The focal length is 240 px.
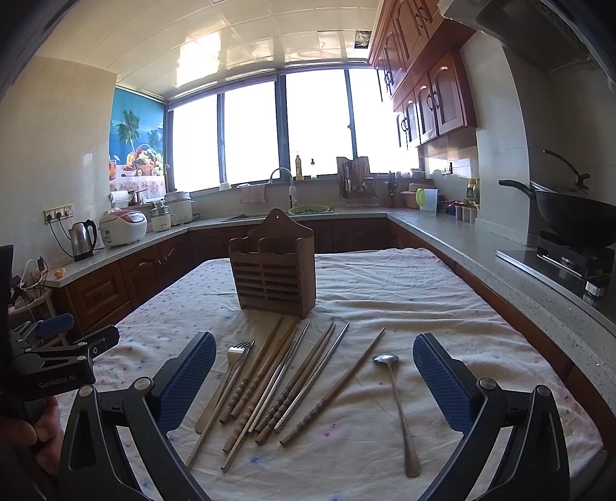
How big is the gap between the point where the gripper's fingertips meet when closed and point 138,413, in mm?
100

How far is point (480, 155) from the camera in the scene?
0.753 metres

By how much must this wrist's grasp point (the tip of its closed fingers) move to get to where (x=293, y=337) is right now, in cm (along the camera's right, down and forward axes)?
(-3.1, 7.5, 22.5)

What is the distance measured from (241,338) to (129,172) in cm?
219.2

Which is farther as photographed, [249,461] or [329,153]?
[329,153]

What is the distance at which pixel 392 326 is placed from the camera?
0.355 m

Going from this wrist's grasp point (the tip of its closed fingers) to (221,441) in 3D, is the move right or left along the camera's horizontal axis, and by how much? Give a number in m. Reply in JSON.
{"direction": "left", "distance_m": 0.091}

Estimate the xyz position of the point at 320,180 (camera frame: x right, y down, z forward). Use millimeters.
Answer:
(68, -719, 1943)

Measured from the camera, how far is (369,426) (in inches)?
7.40

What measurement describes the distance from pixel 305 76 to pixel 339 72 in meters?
0.346

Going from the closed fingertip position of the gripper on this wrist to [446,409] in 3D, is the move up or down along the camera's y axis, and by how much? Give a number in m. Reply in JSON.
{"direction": "down", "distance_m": 0.018}

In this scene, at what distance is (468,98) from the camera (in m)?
0.676

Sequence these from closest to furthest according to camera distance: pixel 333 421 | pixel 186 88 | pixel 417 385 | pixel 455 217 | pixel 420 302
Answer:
pixel 333 421, pixel 417 385, pixel 420 302, pixel 455 217, pixel 186 88

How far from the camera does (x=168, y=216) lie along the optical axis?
159.4 centimetres

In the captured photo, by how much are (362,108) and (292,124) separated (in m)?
0.694

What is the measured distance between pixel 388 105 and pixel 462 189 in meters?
1.018

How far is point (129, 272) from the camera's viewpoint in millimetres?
1019

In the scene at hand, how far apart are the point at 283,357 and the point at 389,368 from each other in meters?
0.141

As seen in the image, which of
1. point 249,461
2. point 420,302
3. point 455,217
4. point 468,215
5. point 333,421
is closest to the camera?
point 249,461

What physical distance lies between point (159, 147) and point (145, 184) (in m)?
0.499

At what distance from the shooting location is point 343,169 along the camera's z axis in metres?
1.730

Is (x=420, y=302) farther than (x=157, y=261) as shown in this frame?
No

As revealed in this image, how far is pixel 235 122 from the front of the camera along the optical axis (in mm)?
2029

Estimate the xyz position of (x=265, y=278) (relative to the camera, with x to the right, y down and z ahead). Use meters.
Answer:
(-0.084, 0.025, 0.413)

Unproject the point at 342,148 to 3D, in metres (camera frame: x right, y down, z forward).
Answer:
(0.279, -1.084, 2.020)

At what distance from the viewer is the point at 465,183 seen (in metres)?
1.249
